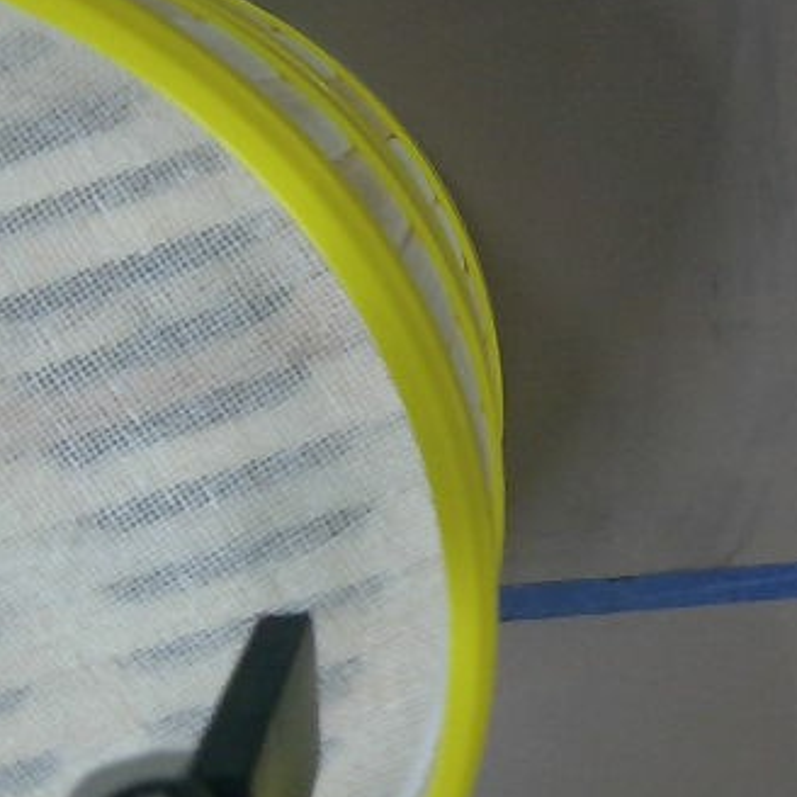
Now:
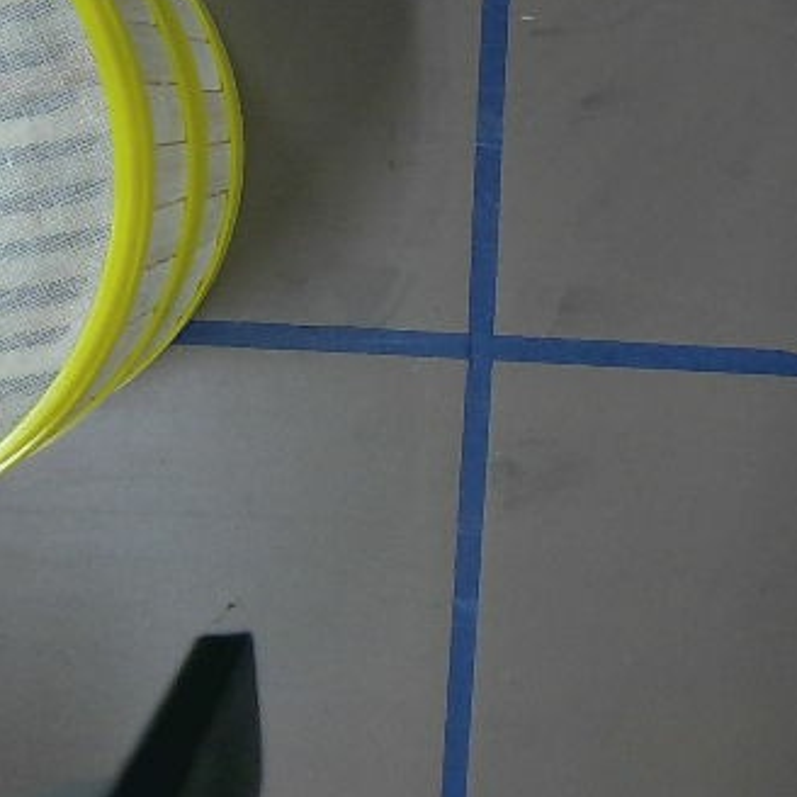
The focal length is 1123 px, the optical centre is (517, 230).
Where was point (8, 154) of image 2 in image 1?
[208, 486]
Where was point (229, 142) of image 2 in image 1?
[493, 348]
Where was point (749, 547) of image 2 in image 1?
out of view
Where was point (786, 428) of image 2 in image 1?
out of view
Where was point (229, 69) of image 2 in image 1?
[468, 233]
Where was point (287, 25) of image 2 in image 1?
[541, 153]
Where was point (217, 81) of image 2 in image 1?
[462, 259]
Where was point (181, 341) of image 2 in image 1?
hidden
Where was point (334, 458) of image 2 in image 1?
[681, 754]
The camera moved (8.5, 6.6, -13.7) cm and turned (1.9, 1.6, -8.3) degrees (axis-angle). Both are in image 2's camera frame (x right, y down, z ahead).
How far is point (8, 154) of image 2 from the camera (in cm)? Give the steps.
In image 1: (208, 486)
Lens distortion: small
With the camera's turn undone = (208, 486) rotated by (-1.9, -1.6, 8.3) degrees = (135, 477)
Disparity in y = 477 - 154 = 323 px
Pixels from centre = 477 - 230 = 247 px
Depth = (focal length × move down - pixels from centre × move ahead) / disparity = (1123 × 6.6 - 247 × (-13.7)) / 323 = (7411.8 - (-3383.9)) / 323 = 10795.7 / 323 = 33.4 cm
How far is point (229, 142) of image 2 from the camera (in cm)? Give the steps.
In image 1: (493, 348)
Lens distortion: small
With the camera's turn undone = (493, 348) rotated by (-1.9, -1.6, 8.3) degrees = (442, 379)
Disparity in y = 379 - 142 = 237 px
Pixels from centre = 379 - 230 = 149 px
Depth = (focal length × move down - pixels from centre × move ahead) / disparity = (1123 × 6.6 - 149 × (-13.7)) / 237 = (7411.8 - (-2041.3)) / 237 = 9453.1 / 237 = 39.9 cm
